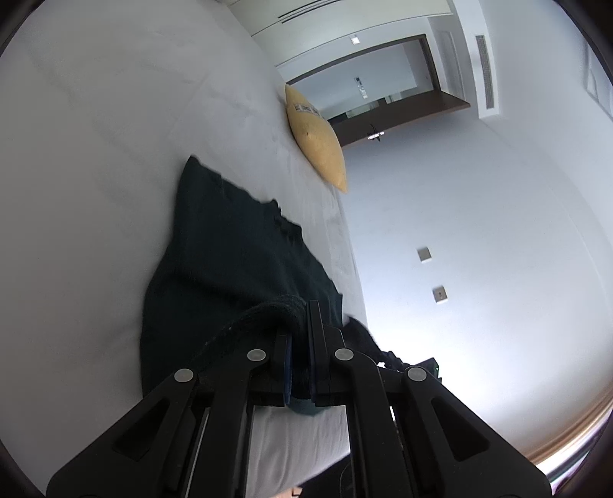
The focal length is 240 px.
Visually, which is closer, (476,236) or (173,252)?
(173,252)

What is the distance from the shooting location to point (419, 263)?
1.83m

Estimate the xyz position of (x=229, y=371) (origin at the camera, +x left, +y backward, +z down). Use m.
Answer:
(0.024, -0.070, 0.041)

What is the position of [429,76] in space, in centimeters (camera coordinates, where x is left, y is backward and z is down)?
(-204.7, -257.0, -274.4)

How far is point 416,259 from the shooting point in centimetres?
186.3

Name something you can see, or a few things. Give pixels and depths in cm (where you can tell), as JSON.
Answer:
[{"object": "dark green knitted garment", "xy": [230, 260], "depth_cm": 30.7}, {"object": "yellow cushion", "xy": [316, 141], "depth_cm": 83.7}, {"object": "white bed", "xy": [96, 172]}]

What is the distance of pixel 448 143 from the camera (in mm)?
2161

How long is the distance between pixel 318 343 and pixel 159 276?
195mm

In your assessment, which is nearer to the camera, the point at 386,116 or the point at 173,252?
the point at 173,252

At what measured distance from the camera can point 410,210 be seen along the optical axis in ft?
6.85

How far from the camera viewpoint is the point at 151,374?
0.16 m

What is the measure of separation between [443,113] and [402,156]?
2.862ft

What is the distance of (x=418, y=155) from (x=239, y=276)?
2693 millimetres

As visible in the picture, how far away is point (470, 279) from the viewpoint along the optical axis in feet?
5.02

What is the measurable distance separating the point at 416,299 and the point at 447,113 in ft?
7.57

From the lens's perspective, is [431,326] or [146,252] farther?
[431,326]

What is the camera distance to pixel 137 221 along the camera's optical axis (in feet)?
0.68

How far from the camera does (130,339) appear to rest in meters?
0.16
